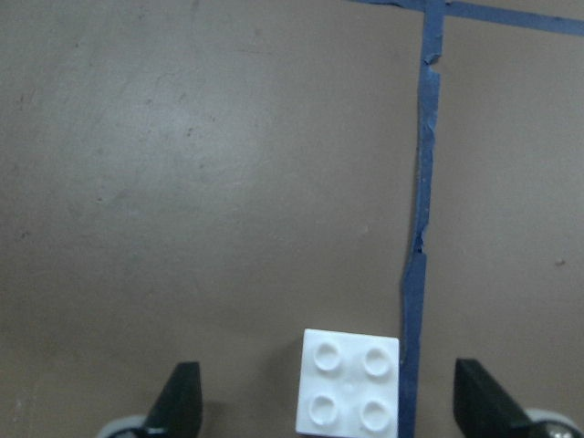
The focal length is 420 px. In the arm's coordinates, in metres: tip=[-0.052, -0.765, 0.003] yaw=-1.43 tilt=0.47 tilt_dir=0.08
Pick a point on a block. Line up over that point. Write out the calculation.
Block: pixel (349, 373)
Going straight down, the gripper lands at: (326, 374)
Error right in the image ≈ 0.005 m
Error up in the image ≈ -0.001 m
Image right, in the arm's axes = (cos(yaw), sin(yaw)) = (cos(-1.43), sin(-1.43)) = (0.140, -0.990)
Image up, in the arm's axes = (-sin(yaw), cos(yaw)) = (0.990, 0.140)
Move = error right × image right + error up × image up = 0.005 × (0.140, -0.990) + (-0.001) × (0.990, 0.140) = (0.000, -0.005) m
Target = tip + move = (-0.052, -0.765) + (0.000, -0.005) = (-0.052, -0.770) m
Length of the move = √(0.000² + (-0.005)²) = 0.005 m
Lined up already (within 0.02 m)? 0.005 < 0.02, so yes
